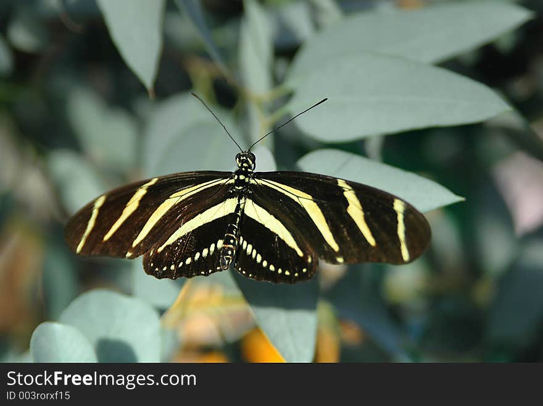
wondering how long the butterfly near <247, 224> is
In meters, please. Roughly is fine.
0.09
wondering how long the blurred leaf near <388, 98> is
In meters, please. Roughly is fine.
0.05
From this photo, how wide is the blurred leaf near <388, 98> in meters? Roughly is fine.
0.02
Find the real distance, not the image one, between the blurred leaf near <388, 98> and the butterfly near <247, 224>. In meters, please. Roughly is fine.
0.05
